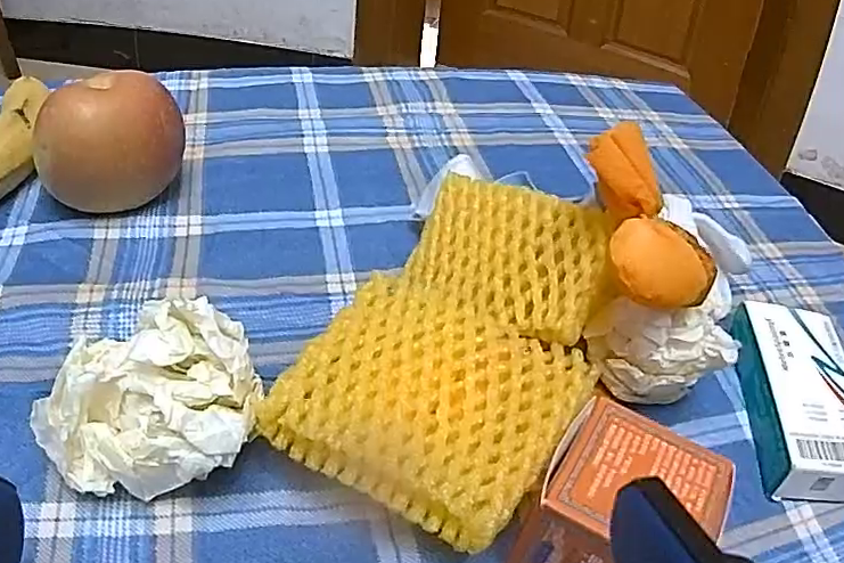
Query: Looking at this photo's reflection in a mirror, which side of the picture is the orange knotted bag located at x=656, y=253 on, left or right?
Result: left
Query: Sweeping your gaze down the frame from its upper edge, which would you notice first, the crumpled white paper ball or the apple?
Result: the apple
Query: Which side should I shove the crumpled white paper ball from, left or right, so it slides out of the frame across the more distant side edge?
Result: left
